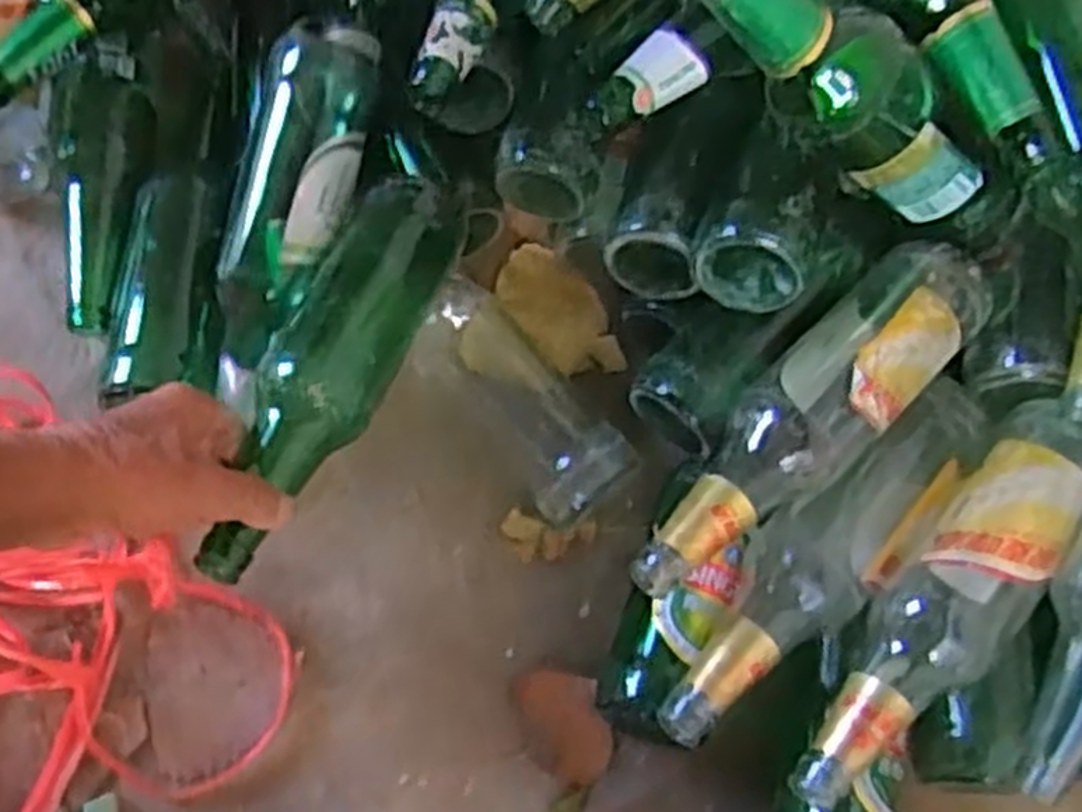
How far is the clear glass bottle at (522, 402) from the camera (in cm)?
69.3
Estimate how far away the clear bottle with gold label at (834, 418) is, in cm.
59.0
